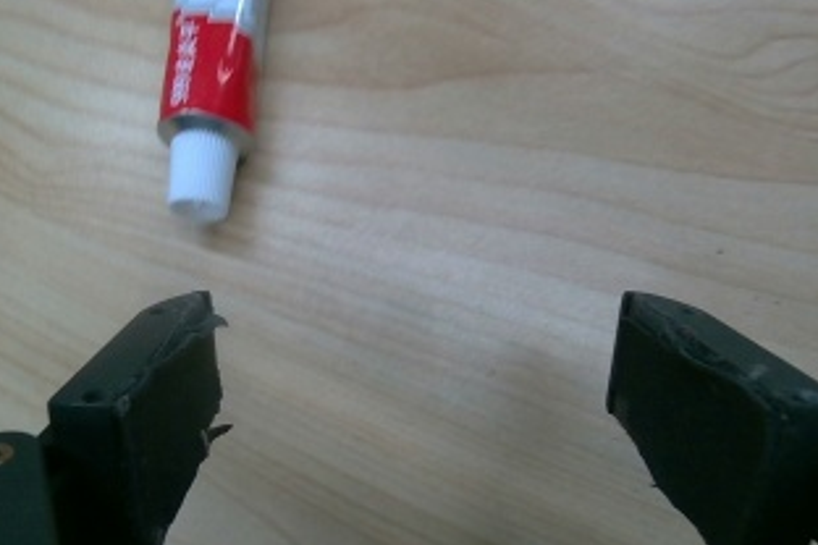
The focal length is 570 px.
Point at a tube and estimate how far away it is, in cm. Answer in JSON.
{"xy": [213, 72], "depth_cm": 12.6}
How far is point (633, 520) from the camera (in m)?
0.120
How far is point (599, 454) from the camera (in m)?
0.123
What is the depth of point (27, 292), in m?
0.138
